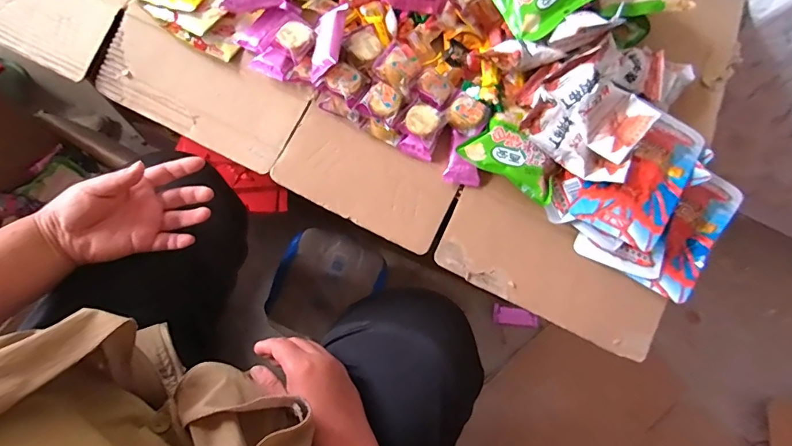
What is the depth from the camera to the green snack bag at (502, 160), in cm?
50.7
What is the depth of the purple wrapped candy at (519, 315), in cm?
95.2
